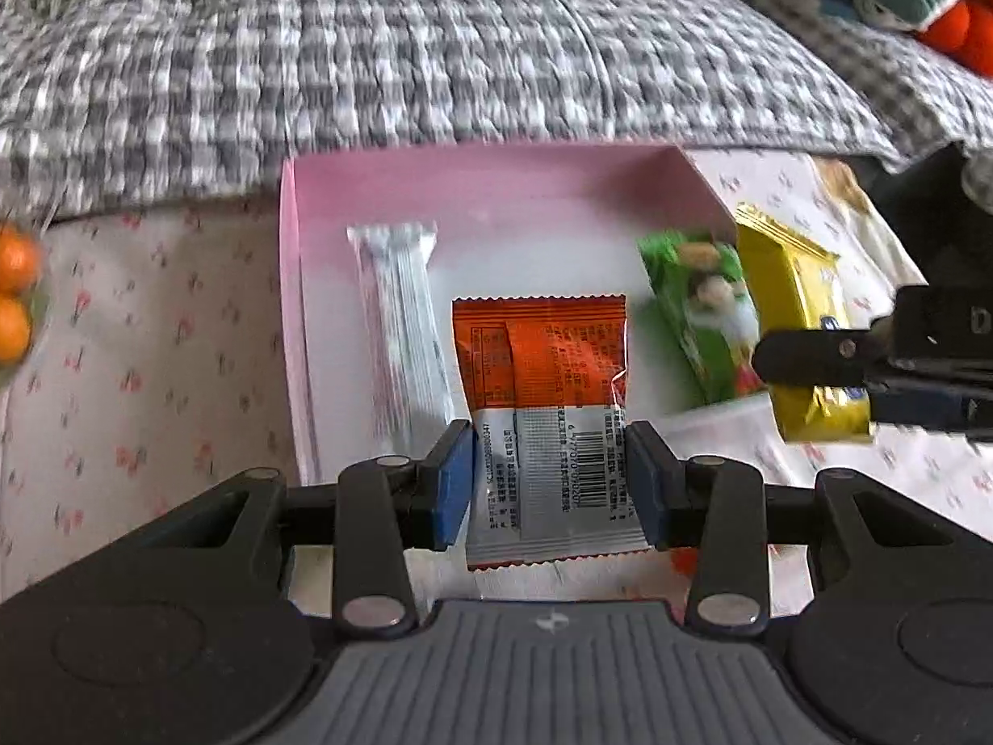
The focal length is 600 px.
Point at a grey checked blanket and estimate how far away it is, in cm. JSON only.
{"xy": [394, 14], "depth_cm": 37.9}
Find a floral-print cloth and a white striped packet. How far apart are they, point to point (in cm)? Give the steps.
Floral-print cloth: pixel (152, 353), depth ≈ 26.1 cm
White striped packet: pixel (402, 329), depth ≈ 26.1 cm
Gap across the image ≈ 14.1 cm
Depth gap = 26.1 − 26.1 = 0.0 cm
Straight-line distance = √(gap across the image² + depth gap²) = √(14.1² + 0.0²) = 14.1 cm
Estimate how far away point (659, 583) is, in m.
0.23
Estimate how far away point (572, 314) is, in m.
0.16
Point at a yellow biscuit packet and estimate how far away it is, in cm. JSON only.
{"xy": [798, 313], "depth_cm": 19.4}
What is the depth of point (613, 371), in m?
0.15
